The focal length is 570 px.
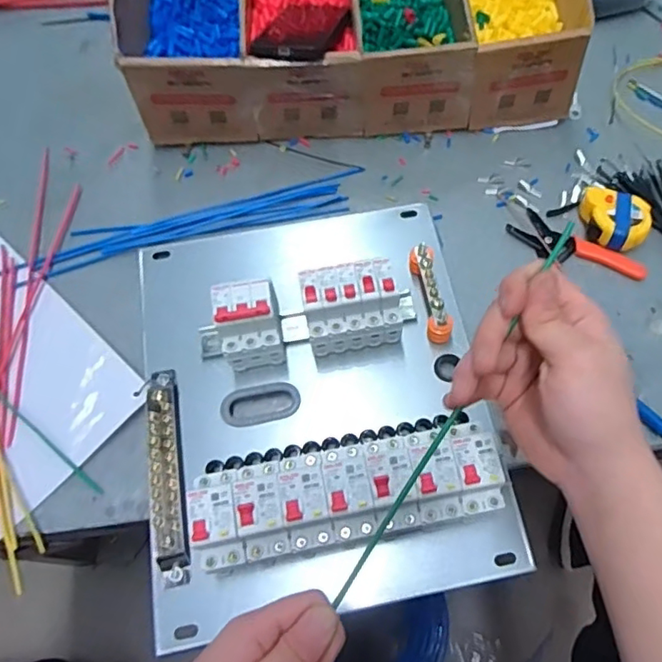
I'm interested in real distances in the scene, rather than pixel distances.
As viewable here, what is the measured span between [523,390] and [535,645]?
65.2 centimetres

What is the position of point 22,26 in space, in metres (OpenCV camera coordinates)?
(-0.412, -0.409, 0.853)

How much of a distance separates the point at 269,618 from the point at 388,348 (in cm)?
31.2

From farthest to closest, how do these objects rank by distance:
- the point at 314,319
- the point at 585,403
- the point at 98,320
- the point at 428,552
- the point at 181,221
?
the point at 181,221 > the point at 98,320 > the point at 314,319 > the point at 428,552 > the point at 585,403

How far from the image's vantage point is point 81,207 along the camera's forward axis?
713 millimetres

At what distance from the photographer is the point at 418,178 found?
0.701 m

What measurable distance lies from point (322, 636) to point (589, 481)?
176 millimetres

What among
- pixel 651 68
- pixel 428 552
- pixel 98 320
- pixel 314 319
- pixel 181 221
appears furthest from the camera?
pixel 651 68

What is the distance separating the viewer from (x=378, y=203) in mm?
686

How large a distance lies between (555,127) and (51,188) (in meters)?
0.626

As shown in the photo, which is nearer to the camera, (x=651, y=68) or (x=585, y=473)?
(x=585, y=473)

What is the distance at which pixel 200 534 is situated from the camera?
0.440 metres

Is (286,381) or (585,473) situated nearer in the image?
(585,473)

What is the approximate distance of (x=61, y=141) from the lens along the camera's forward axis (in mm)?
762

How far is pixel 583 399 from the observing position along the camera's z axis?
0.292 meters

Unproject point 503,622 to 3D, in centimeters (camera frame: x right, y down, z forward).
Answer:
(27.3, 45.9, 84.1)

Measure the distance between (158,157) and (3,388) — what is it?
32.8cm

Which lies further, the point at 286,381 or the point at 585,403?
the point at 286,381

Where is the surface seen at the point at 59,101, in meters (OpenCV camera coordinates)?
(-0.340, -0.289, 0.791)

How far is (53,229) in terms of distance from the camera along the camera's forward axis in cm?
69.4

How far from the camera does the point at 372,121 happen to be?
2.334 feet

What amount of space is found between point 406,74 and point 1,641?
1.010 m

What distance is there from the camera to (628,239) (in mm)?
606
